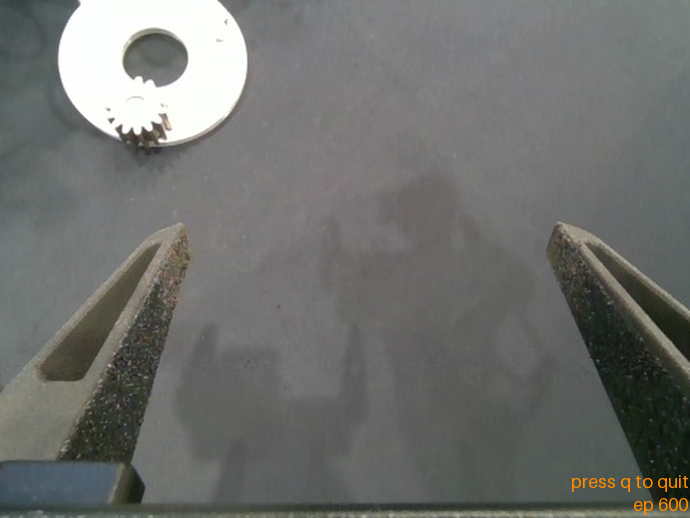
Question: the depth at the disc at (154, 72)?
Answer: Roughly 35.4 cm

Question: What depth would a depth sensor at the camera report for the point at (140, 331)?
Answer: Roughly 9.0 cm

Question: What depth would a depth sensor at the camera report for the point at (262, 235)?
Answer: Roughly 34.8 cm

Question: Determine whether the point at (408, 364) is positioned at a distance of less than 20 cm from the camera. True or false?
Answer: False

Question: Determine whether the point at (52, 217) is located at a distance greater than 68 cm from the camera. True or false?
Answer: False

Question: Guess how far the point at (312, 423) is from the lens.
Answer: Roughly 33.2 cm

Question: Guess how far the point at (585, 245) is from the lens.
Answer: Roughly 11.4 cm

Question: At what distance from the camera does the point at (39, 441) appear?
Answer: Roughly 6.6 cm

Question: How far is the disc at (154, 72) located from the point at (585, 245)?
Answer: Roughly 34.6 cm

